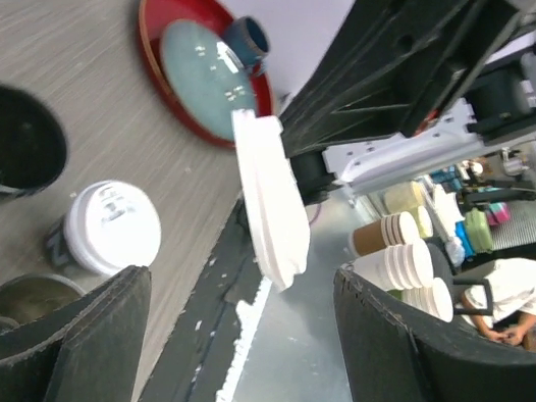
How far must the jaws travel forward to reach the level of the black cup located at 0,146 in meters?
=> 0.202 m
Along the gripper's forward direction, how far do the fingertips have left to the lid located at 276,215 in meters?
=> 0.020 m
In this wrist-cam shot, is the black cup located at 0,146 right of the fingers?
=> nope
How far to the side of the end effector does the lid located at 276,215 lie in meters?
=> 0.014 m to the right
